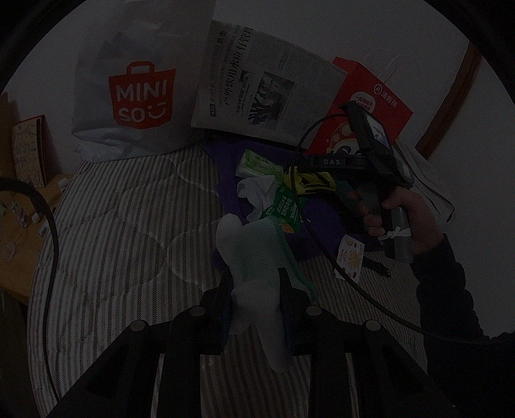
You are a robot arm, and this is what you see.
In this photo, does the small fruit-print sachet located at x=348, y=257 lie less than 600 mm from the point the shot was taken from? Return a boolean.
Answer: true
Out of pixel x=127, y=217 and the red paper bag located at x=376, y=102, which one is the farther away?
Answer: the red paper bag located at x=376, y=102
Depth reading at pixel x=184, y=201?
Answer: 253 mm
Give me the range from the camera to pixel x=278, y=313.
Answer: 84 mm
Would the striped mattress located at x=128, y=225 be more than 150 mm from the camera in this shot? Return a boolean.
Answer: true
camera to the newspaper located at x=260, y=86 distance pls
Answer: 277 mm
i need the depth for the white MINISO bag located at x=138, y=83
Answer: 158 mm
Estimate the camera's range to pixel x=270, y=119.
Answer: 325 mm
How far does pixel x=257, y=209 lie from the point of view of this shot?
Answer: 234 mm
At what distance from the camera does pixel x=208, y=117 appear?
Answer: 241 mm
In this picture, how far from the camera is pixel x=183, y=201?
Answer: 252 mm
